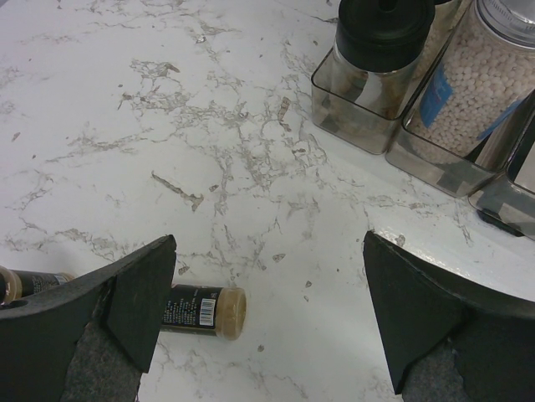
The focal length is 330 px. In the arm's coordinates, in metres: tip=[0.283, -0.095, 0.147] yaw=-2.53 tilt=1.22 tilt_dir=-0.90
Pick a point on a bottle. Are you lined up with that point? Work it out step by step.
Bottle: pixel (203, 310)
Where the gripper would land if lowered straight down: (296, 277)
Gap right in the image ≈ -0.066 m
Gap up in the image ≈ -0.027 m
Image right, in the arm's axes = (cos(yaw), sin(yaw)) = (cos(-2.53), sin(-2.53)) = (-0.819, -0.574)
Image up, in the arm's axes = (-sin(yaw), cos(yaw)) = (0.574, -0.819)
Move = gap right * image right + gap up * image up = -0.066 * (-0.819, -0.574) + (-0.027) * (0.574, -0.819) = (0.039, 0.060) m
New position = tip + move = (0.283, -0.095) + (0.039, 0.060) = (0.322, -0.035) m
Distance to move = sqrt(0.039^2 + 0.060^2) = 0.072 m
Lined up (within 0.02 m)? 0.072 >= 0.02, so no
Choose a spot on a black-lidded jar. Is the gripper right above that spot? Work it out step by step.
Black-lidded jar: pixel (381, 33)
Where the gripper would land if lowered straight down: (296, 277)
Gap right in the image ≈ 0.068 m
Gap up in the image ≈ 0.138 m
Image right, in the arm's axes = (cos(yaw), sin(yaw)) = (cos(-2.53), sin(-2.53)) = (-0.819, -0.574)
Image up, in the arm's axes = (-sin(yaw), cos(yaw)) = (0.574, -0.819)
Move = gap right * image right + gap up * image up = 0.068 * (-0.819, -0.574) + 0.138 * (0.574, -0.819) = (0.024, -0.152) m
New position = tip + move = (0.283, -0.095) + (0.024, -0.152) = (0.307, -0.247) m
Distance to move = sqrt(0.024^2 + (-0.152)^2) = 0.154 m
Lined up (within 0.02 m)? 0.154 >= 0.02, so no
